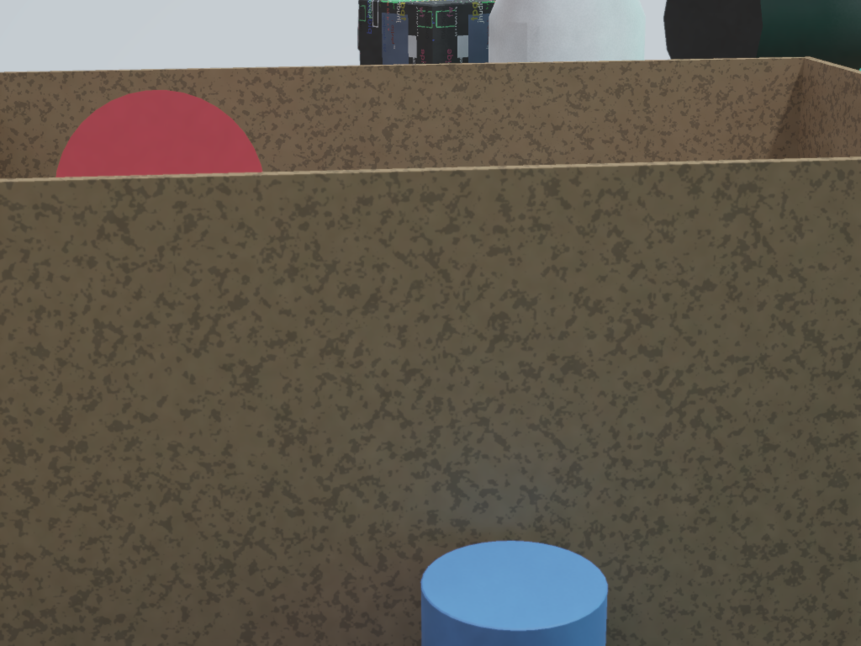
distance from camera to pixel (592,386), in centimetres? 38.1
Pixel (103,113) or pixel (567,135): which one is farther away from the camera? pixel (567,135)
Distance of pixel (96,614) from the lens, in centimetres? 38.6
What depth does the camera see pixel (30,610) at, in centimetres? 38.3
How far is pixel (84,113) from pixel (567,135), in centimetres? 21.7
